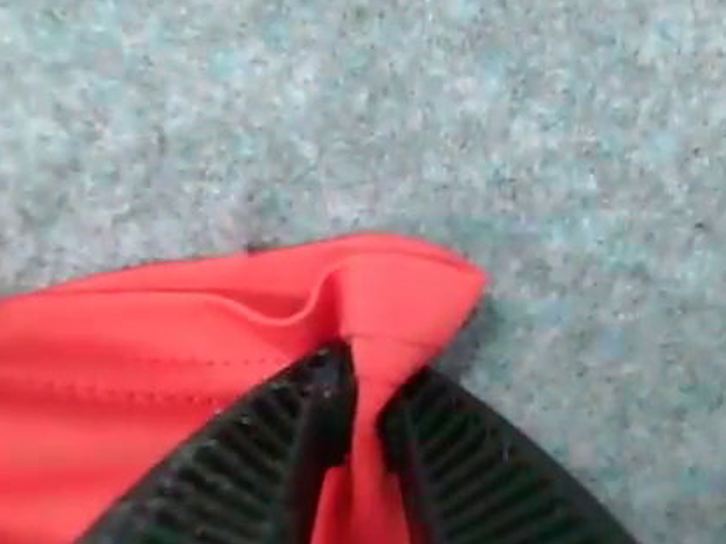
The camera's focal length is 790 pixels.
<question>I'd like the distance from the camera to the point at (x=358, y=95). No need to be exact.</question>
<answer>12 centimetres</answer>
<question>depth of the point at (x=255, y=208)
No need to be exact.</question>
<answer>12 centimetres</answer>
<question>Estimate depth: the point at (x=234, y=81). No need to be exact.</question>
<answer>12 centimetres</answer>
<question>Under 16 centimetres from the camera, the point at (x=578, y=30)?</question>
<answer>yes</answer>
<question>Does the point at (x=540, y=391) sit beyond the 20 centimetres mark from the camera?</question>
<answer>no</answer>
